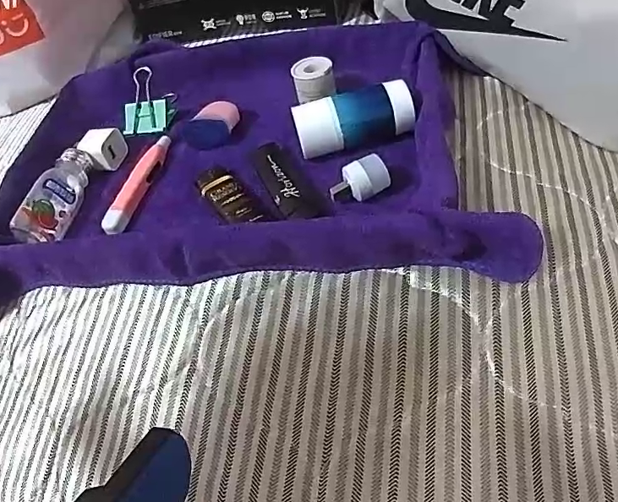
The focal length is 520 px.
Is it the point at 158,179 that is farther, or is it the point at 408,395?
the point at 158,179

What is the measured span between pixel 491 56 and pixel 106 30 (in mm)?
383

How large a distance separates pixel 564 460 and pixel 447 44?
29.6 cm

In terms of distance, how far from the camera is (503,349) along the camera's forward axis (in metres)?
0.24

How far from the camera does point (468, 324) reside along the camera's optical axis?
25.0cm

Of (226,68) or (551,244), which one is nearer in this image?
(551,244)

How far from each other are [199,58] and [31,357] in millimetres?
267

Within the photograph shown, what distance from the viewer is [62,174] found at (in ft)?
1.15

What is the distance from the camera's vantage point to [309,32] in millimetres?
389

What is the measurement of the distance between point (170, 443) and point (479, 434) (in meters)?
0.16

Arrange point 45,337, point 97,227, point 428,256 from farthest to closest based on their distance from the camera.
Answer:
1. point 97,227
2. point 45,337
3. point 428,256

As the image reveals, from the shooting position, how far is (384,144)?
33.4 centimetres

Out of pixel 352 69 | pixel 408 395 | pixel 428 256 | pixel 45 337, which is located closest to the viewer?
pixel 408 395

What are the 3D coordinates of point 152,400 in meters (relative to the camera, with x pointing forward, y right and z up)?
(0.263, -0.086, -0.077)

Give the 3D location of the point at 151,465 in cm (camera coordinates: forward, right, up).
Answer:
(9.7, -3.4, -4.2)

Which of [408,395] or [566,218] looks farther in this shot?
[566,218]

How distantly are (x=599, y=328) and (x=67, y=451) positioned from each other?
0.29m

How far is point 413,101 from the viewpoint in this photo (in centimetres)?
32.7

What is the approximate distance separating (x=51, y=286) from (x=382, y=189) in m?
0.23

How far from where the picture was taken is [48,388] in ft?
0.93

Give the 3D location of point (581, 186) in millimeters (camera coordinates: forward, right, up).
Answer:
(288, 166, 42)

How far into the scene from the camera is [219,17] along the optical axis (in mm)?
472

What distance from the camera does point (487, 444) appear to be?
0.21 metres
